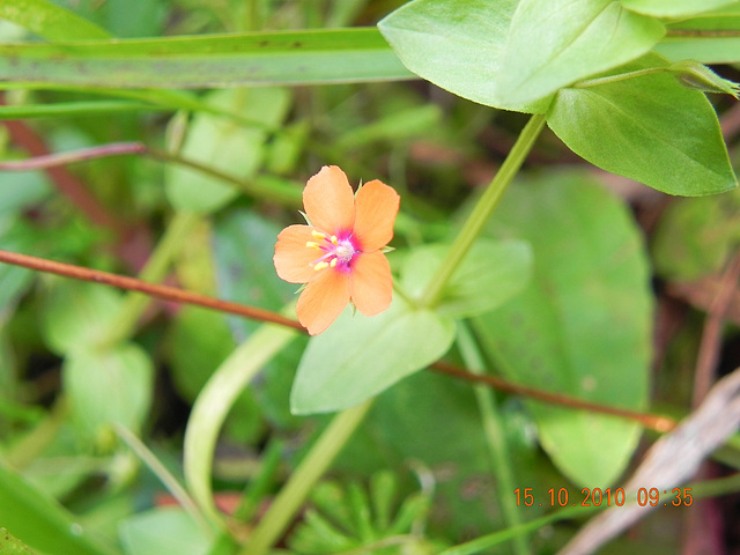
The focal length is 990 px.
I need the actual distance from the green stalk at (220, 409) to the orange flower at (339, 249), not the on-screen one. (Unit: cm)
2.2 cm
What depth would a depth sensor at the camera report for the brown stem at (559, 399)? (Unit: cm)
8.6 cm
How far away from the viewer does the broad green leaf at (576, 319) sit? (Unit: cm)
9.3 cm
Now determine: the orange flower or the surface at (73, 369), which is farther from the camera?
the surface at (73, 369)
Is the green stalk at (220, 409) in excess of 14 cm from the lens? Yes or no?
no
What's the distance between the brown stem at (559, 399) and the broad green leaf at (576, 319)? (Unit: cm)
1.0 cm
